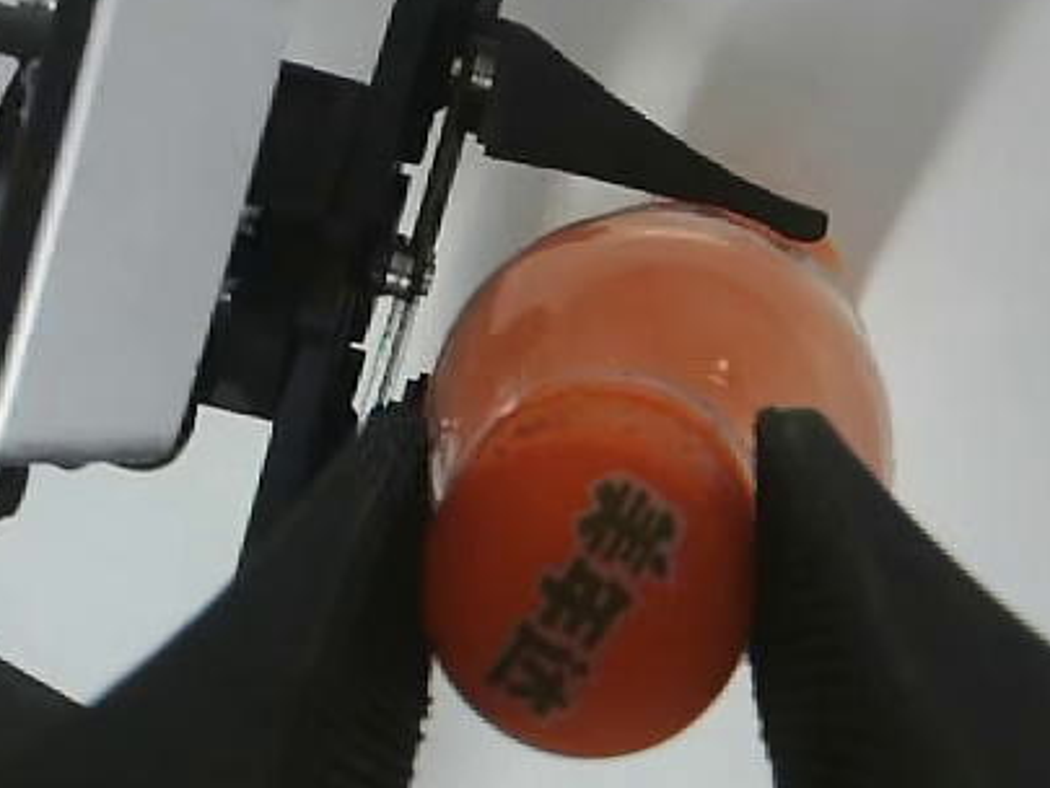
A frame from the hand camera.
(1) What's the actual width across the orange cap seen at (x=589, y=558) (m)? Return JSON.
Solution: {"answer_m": 0.027}
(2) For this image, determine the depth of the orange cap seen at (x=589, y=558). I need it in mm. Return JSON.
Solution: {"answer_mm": 104}
